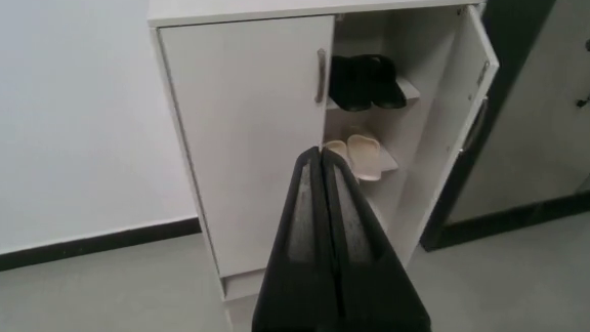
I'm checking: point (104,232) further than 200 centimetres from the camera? no
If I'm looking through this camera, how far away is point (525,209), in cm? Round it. 114 centimetres
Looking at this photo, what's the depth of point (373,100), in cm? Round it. 68 centimetres
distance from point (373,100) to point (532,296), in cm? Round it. 86 centimetres
